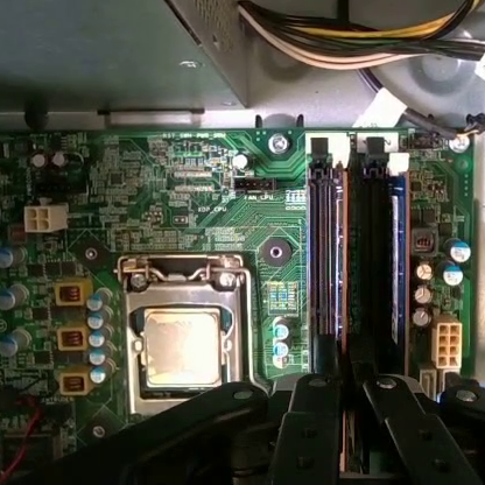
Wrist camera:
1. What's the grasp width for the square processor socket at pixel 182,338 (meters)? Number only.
0.030
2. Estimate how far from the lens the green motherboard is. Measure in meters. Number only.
0.184
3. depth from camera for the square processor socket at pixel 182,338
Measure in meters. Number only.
0.184
